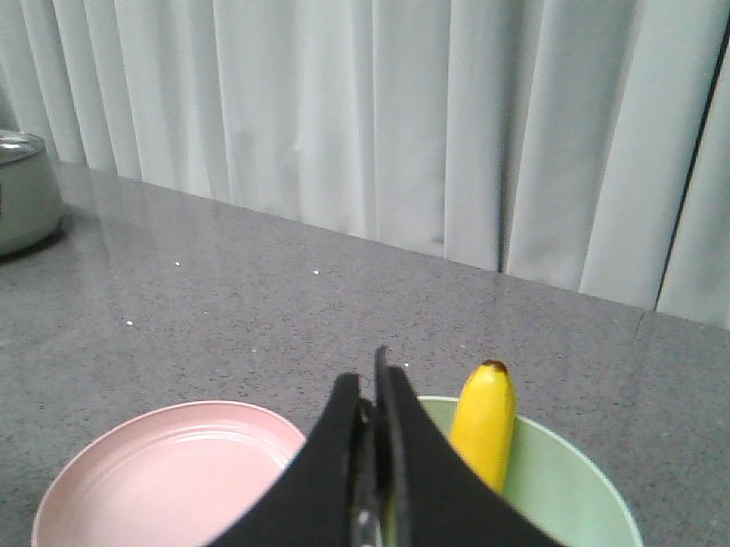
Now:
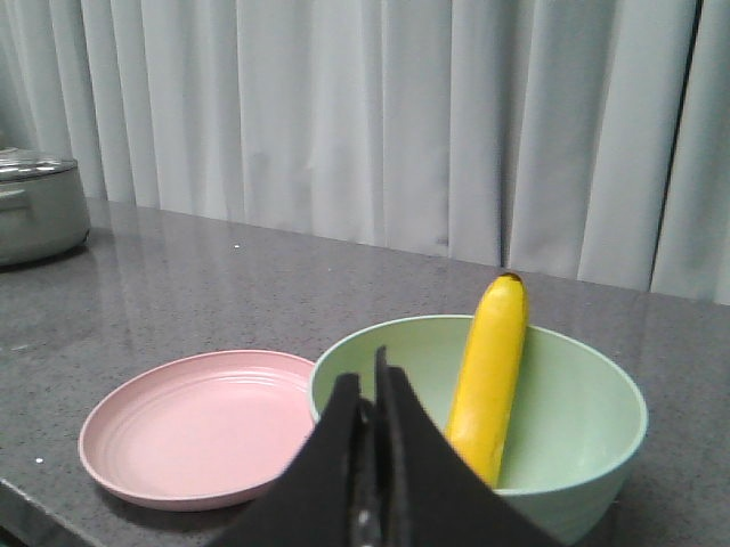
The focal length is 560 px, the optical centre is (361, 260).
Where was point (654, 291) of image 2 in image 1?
[660, 310]
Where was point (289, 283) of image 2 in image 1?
[273, 290]
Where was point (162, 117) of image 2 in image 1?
[139, 85]
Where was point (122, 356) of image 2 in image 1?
[90, 393]
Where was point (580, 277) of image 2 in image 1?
[582, 289]
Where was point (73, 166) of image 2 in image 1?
[43, 149]
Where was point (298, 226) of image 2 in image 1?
[286, 211]
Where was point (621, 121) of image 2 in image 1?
[638, 129]
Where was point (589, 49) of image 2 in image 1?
[607, 45]
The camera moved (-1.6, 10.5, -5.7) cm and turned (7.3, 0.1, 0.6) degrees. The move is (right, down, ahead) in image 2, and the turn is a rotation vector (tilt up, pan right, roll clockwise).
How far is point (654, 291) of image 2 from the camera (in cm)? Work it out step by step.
In image 1: (660, 310)
Lens distortion: small
Corrected for the turn = (660, 310) rotated by (-7.3, -0.1, -0.6) degrees = (665, 380)
Disparity in y = 380 − 291 = 89 px
Pixels from centre = 380 − 260 = 120 px
Depth = (focal length × move down − pixels from centre × move ahead) ÷ disparity = (560 × 10.5 − 120 × (-5.7)) ÷ 89 = (5880 − (-684)) ÷ 89 = 6564 ÷ 89 = 73.8 cm
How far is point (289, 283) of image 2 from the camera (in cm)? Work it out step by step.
In image 1: (273, 290)
Lens distortion: small
Corrected for the turn = (273, 290) rotated by (-7.3, -0.1, -0.6) degrees = (271, 363)
Disparity in y = 363 − 283 = 80 px
Pixels from centre = 363 − 260 = 103 px
Depth = (focal length × move down − pixels from centre × move ahead) ÷ disparity = (560 × 10.5 − 103 × (-5.7)) ÷ 80 = (5880 − (-587.1)) ÷ 80 = 6467.1 ÷ 80 = 80.8 cm
